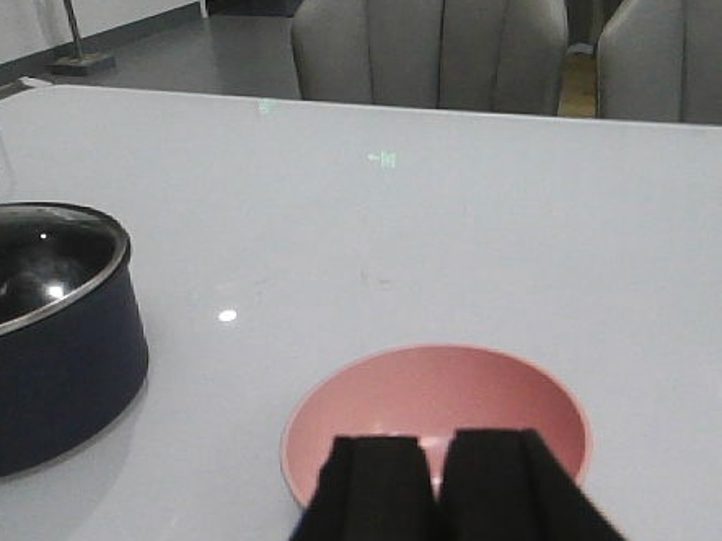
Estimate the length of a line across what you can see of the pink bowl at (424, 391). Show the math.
Actual span ~ 13.1 cm
Opposite edges: (284, 432), (579, 405)
Span in the image = sqrt((579 - 284)**2 + (432 - 405)**2) = 296 px
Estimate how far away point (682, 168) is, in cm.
74.6
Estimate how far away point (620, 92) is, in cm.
117.4
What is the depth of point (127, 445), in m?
0.438
